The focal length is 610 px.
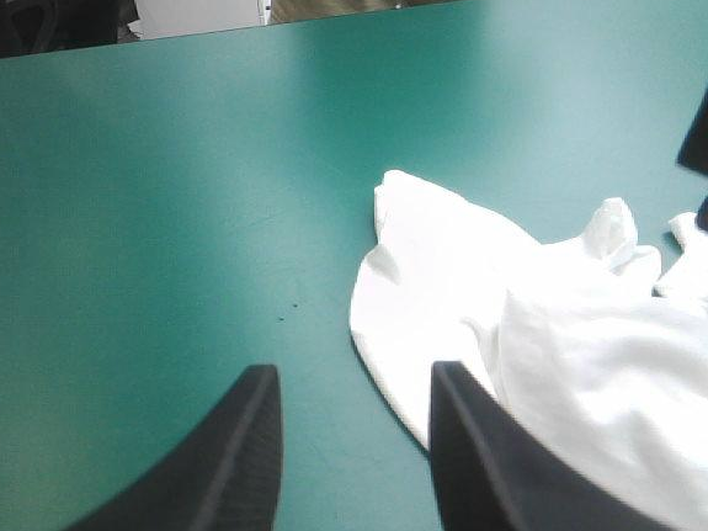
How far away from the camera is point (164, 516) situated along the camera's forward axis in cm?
7.0

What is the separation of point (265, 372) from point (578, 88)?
0.536 m

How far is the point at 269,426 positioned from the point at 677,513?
0.250 m

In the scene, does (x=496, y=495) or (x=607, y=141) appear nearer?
(x=496, y=495)

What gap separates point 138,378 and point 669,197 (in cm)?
38.0

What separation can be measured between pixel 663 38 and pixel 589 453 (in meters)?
0.499

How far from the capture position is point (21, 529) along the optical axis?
290mm

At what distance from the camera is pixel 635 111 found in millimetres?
530

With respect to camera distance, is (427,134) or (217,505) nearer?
(217,505)

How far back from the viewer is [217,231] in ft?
1.428

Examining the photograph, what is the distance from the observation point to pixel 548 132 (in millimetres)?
512

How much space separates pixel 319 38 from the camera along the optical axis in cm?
65.7

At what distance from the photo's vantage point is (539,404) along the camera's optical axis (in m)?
0.328

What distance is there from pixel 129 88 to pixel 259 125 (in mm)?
154

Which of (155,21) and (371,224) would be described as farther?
(155,21)

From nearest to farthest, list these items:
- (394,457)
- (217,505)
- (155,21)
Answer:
1. (217,505)
2. (394,457)
3. (155,21)

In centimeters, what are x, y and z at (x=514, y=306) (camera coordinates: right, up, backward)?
(9.8, -2.5, -37.6)

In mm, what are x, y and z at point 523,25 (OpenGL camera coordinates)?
(185, 263, -663)

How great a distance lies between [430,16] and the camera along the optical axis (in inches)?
27.15

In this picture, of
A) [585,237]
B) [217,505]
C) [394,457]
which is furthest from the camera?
[585,237]

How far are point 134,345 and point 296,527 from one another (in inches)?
5.85

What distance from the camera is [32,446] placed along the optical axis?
0.319 meters

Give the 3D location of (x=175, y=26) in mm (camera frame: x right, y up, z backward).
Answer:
(-586, 787, -1986)
